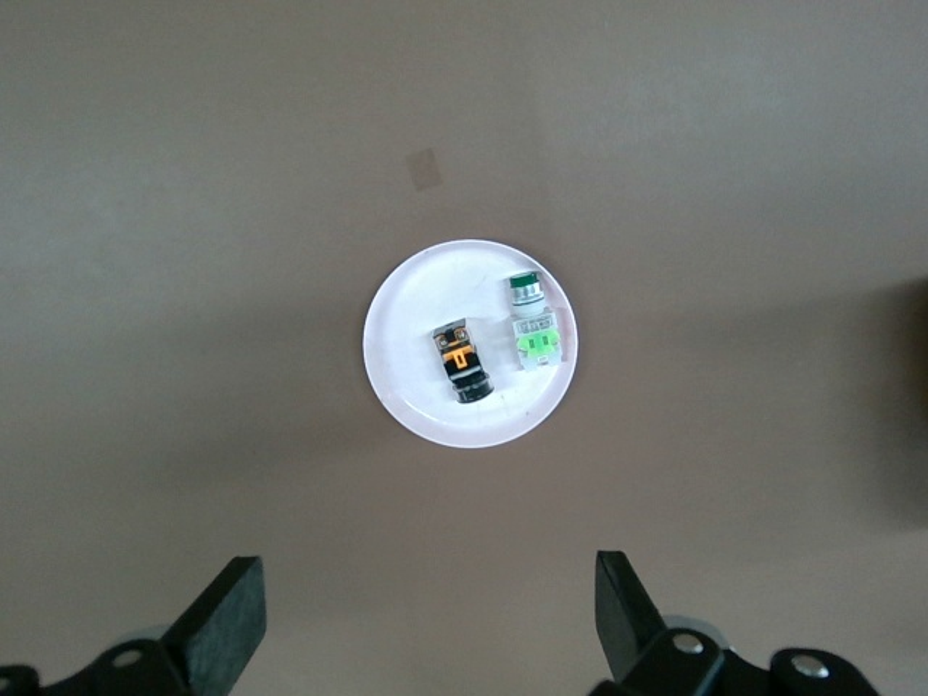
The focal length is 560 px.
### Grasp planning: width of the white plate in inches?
7.3 inches

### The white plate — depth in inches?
19.1 inches

